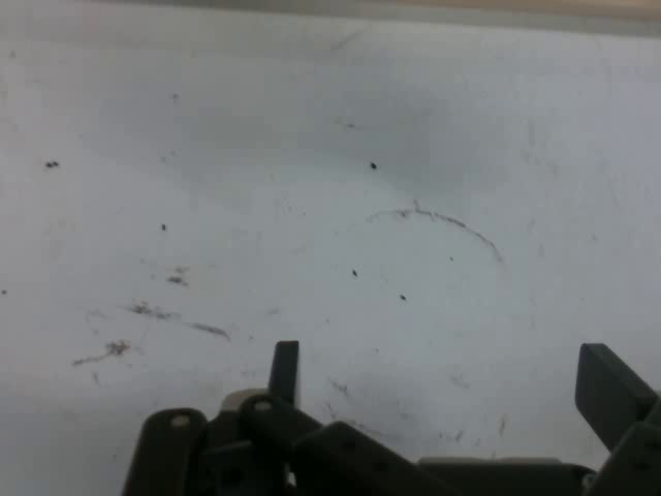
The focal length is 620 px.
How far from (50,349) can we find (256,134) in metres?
0.137

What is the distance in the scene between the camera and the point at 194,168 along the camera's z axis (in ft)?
0.904

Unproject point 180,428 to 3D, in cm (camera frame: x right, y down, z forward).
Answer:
(-2.8, 3.3, 11.5)

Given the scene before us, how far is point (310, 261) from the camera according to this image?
0.281 metres

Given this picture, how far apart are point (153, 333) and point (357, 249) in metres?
0.101

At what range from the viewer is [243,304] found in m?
0.285

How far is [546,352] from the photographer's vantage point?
286mm

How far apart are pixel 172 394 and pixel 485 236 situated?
16.0 cm

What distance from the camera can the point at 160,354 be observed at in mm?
288

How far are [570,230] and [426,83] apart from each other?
0.091 meters

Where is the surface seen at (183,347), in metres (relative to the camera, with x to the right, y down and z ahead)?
(-0.068, 0.046, 0.288)

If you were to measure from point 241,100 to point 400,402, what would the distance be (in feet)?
0.506

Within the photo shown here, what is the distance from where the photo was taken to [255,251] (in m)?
0.281

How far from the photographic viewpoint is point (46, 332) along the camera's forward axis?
0.288 metres

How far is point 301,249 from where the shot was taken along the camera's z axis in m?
0.280

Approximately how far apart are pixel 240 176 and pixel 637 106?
17.4 cm

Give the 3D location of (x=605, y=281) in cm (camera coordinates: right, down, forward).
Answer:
(12.2, 1.5, 28.1)

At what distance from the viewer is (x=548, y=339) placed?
0.285m
